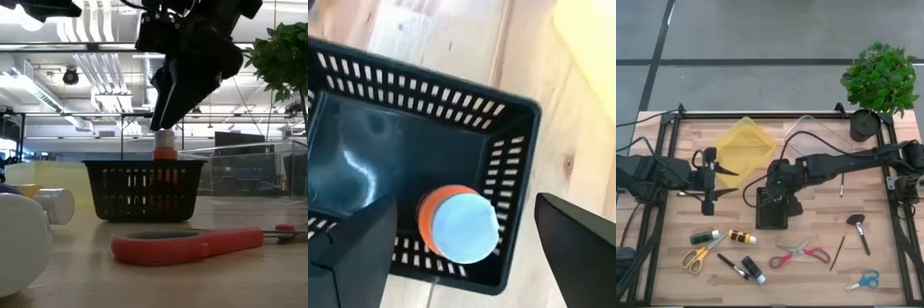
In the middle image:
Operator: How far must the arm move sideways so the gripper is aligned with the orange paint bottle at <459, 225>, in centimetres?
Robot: left: 0.5
